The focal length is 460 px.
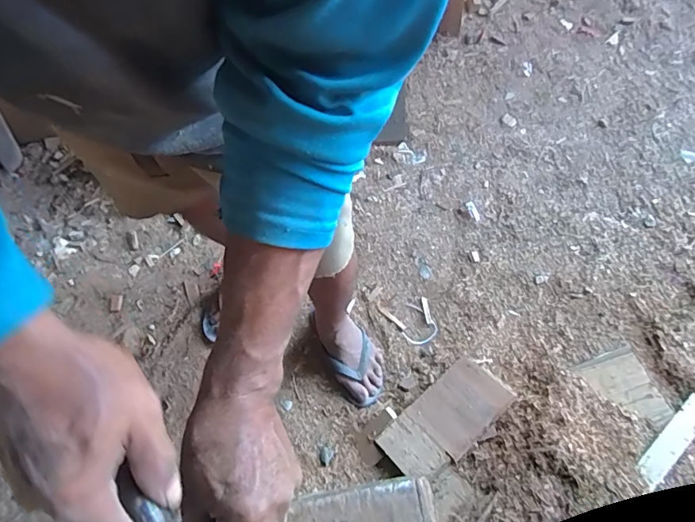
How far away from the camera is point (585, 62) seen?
1.362m

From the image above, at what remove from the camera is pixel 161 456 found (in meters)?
0.266

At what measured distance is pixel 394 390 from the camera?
3.354ft

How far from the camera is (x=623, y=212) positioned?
3.845ft

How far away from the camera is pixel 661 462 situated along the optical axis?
2.869 ft

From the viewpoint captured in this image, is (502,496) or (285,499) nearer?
(285,499)

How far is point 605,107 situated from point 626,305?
1.949ft

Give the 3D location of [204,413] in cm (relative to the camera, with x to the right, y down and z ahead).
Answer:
(-9.9, 10.6, 31.7)

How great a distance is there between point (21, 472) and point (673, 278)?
127.3cm

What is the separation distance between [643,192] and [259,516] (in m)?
1.274

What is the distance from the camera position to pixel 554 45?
1.360m

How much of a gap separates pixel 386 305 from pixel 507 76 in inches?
30.44

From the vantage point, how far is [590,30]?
4.588 feet

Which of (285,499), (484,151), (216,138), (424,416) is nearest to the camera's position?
(285,499)

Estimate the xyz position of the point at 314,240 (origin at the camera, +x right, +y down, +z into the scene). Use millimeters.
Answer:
(-22, -13, 308)

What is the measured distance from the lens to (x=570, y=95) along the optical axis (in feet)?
4.346

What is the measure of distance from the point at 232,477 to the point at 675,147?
143.2 cm

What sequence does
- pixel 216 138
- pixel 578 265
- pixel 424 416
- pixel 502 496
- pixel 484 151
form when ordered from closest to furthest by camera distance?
pixel 216 138, pixel 502 496, pixel 424 416, pixel 578 265, pixel 484 151

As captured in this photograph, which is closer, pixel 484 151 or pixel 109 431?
pixel 109 431

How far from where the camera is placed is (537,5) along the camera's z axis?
1.437 metres

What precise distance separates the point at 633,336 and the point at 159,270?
1141 millimetres

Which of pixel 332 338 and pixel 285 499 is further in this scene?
pixel 332 338

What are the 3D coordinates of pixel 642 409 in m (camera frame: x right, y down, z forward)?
(0.601, 0.304, 0.932)
